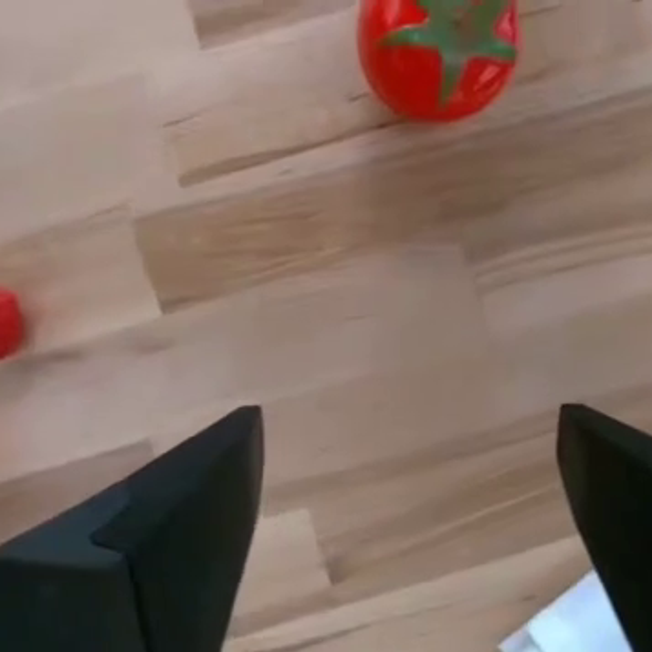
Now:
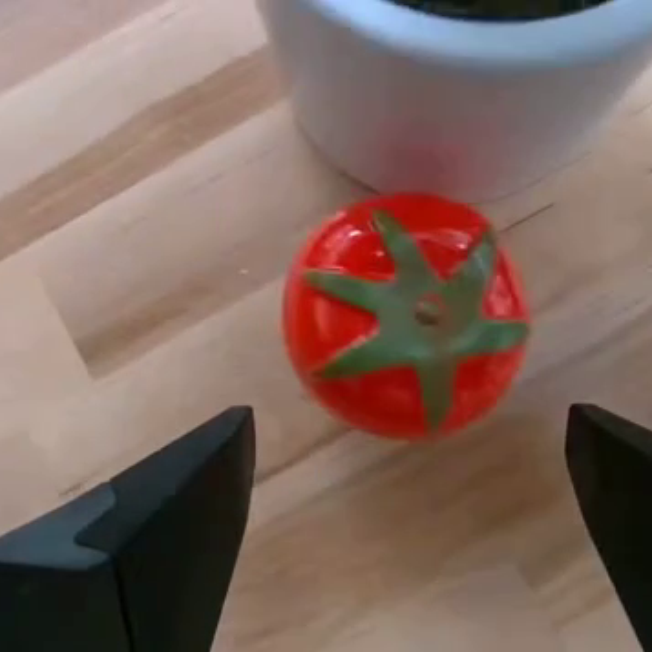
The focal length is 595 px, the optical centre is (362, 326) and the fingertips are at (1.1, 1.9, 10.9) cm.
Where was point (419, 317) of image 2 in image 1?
[454, 22]
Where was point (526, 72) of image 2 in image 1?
out of view
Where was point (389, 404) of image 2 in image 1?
[420, 75]
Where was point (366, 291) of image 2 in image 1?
out of view
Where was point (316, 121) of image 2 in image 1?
out of view
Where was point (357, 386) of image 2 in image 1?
[399, 58]
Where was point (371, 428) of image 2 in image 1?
[402, 97]
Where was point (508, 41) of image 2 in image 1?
out of view
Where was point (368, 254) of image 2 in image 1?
out of view
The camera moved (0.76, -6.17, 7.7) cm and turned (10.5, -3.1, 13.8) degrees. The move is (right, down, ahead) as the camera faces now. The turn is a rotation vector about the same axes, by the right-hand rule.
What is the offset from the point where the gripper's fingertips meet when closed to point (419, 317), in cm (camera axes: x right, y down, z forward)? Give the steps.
Same point in image 1: (454, 22)
Lens distortion: small
Without the rotation = (454, 22) rotated by (-10.5, 3.1, -13.8) degrees = (421, 131)
Disparity in y = 131 - 317 = -186 px
Pixels from centre = 131 - 326 = -195 px
Depth = (focal length · move down - pixels from centre · move ahead) / disparity = (595 · (-6.17) - (-195) · 7.7) / (-186) = (-3671.15 - (-1501.5)) / (-186) = -2169.65 / (-186) = 11.7 cm
Right of the camera = (x - centre x) · depth / focal length = (419 - 362) · 11.7 / 595 = 1.1 cm
Down from the camera = (y - centre y) · depth / focal length = (317 - 326) · 11.7 / 595 = -0.2 cm
Offset = (right, down, depth) - fingertips = (1.1, -0.2, 11.7) - (1.1, 1.9, 10.9) = (0.0, -2.1, 0.8) cm
Is that point where the fingertips would close? maybe
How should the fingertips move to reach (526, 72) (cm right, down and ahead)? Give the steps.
Same point in image 1: out of view, so can't triangulate
Depth ≈ 9.3 cm
Right of the camera = (x - centre x) · depth / focal length = (526 - 362) · 9.3 / 595 = 2.6 cm
Down from the camera = (y - centre y) · depth / focal length = (72 - 326) · 9.3 / 595 = -4.0 cm
Offset = (right, down, depth) - fingertips = (2.6, -4.0, 9.3) - (1.1, 1.9, 10.9) = (1.5, -5.9, -1.6) cm
Is that point where the fingertips would close? no
